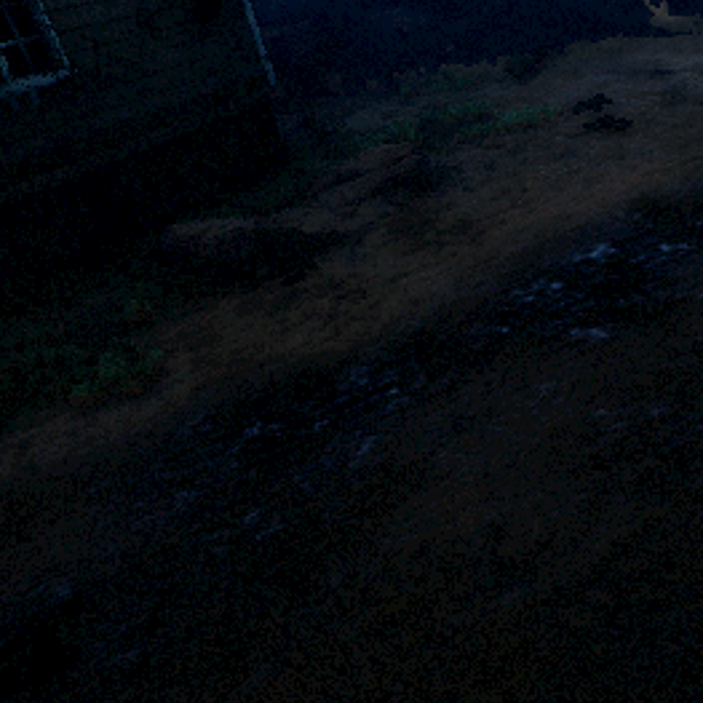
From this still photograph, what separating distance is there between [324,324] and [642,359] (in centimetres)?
264

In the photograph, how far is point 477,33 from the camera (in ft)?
54.3

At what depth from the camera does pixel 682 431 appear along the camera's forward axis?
3.77 meters

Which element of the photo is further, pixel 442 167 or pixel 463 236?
pixel 442 167

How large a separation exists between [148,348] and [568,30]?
11563 mm

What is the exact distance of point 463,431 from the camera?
441 centimetres

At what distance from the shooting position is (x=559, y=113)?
444 inches

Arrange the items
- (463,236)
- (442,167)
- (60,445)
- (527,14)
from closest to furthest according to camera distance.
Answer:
(60,445) → (463,236) → (442,167) → (527,14)

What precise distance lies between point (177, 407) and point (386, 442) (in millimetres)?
1822

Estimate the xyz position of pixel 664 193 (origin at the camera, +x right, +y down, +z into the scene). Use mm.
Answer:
(2665, -1352, 6994)

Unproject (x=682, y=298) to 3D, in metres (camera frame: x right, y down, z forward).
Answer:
(2.05, -0.34, 5.03)

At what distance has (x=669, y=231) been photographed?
6215 millimetres

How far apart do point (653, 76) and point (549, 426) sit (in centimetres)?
962

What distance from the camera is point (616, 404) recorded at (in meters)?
4.16

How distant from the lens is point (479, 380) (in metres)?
4.90

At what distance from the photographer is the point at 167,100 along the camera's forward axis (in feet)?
37.4

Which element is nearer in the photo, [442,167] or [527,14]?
[442,167]

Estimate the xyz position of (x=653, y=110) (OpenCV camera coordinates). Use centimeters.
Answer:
(363, -289, 993)

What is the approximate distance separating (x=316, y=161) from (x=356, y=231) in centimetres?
402

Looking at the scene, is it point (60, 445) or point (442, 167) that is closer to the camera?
point (60, 445)

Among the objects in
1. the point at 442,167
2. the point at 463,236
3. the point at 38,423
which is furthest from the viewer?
the point at 442,167

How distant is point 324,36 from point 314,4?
0.93 m

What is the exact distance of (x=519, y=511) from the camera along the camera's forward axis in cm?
364
